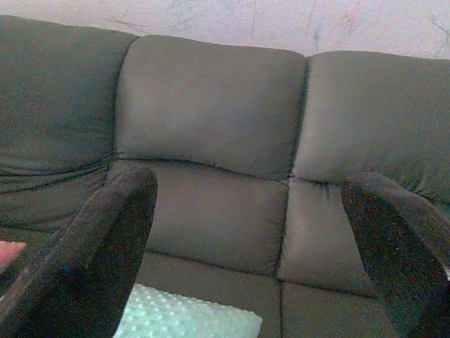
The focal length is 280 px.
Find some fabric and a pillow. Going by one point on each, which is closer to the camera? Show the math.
Fabric: at (202, 102), depth ≈ 72.3 cm
Pillow: at (155, 313), depth ≈ 45.7 cm
Compare the depths: 45.7 < 72.3
Answer: pillow
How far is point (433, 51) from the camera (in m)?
0.861
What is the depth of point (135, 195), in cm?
7.8
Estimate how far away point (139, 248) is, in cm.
8.3
